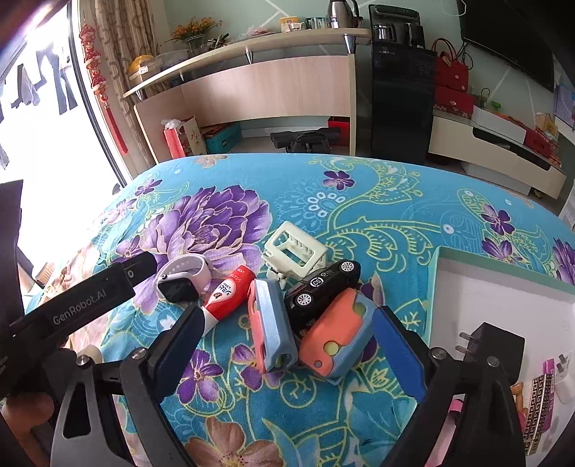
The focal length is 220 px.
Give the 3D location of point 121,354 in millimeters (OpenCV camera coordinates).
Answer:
(-165, 107, 155)

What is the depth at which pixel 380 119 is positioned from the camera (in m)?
0.926

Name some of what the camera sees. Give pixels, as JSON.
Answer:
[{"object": "tray", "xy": [503, 283]}]

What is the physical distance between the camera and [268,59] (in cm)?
105.9

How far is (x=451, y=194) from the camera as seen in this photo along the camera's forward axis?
0.240m

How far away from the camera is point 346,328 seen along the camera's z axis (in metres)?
0.146

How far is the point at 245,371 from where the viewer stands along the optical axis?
0.484 ft

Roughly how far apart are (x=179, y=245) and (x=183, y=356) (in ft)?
0.656

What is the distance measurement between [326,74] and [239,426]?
1.409 m

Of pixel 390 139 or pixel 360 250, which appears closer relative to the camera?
pixel 360 250

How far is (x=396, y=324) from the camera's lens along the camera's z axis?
0.282ft

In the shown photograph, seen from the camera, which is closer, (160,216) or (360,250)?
(360,250)

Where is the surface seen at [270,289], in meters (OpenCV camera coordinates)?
(-0.011, 0.030, 0.155)

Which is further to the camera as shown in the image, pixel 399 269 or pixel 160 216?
pixel 160 216

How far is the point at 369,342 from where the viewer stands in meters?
0.153

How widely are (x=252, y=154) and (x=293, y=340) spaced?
352 millimetres

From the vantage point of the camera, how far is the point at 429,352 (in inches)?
2.51

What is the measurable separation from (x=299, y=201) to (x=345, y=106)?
116.8 cm
